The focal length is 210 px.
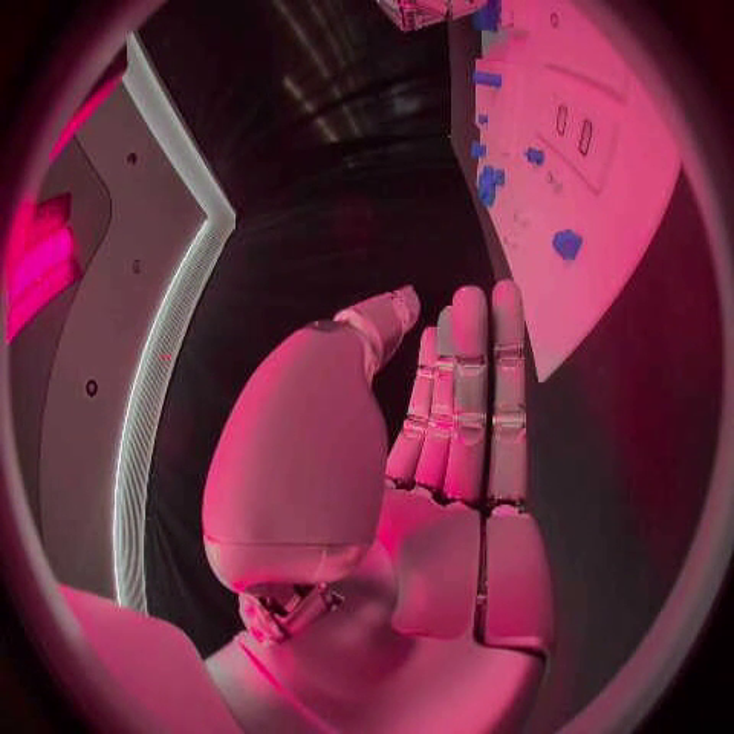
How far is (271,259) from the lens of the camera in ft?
3.66

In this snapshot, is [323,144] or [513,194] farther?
[323,144]

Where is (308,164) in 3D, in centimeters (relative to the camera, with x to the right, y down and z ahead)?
(-48.4, -126.1, 129.7)

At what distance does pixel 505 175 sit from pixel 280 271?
3.607 ft

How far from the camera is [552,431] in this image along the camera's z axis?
0.19 meters

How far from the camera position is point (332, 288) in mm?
929

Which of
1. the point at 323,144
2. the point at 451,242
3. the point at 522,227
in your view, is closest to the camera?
the point at 522,227

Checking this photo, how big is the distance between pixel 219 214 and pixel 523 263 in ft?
6.82

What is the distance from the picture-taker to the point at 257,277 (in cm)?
109.3

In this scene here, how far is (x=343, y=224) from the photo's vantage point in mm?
1054

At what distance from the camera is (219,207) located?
1.32 meters

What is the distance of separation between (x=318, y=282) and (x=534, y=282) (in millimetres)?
910

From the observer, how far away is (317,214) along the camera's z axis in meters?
1.14

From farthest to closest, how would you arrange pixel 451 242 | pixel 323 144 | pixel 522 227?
1. pixel 323 144
2. pixel 451 242
3. pixel 522 227

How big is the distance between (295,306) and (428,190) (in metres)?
0.88

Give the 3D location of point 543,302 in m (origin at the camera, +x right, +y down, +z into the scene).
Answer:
(0.208, -0.063, 0.197)

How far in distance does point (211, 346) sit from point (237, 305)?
0.25 meters

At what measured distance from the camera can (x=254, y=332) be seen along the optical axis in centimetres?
95.4

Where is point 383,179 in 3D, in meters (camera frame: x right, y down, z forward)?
(0.076, -0.929, 1.101)

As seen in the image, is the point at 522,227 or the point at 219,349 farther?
the point at 219,349

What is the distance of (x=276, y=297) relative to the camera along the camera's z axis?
997mm

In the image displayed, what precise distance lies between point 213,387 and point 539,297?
1.25m
